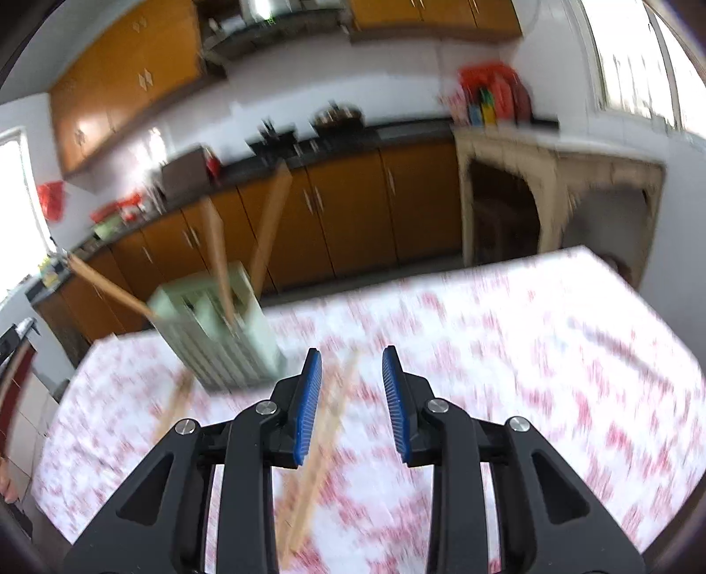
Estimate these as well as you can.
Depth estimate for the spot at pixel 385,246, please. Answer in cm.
153.5 cm, roughly.
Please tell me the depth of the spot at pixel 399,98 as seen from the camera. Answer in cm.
Roughly 151.8 cm.
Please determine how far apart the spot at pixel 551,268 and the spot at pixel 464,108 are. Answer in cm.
It's about 162.8 cm.
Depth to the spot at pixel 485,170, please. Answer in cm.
The depth is 122.5 cm.
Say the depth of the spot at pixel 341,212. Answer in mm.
It's about 1398 mm away.
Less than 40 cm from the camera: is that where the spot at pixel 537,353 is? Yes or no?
Yes
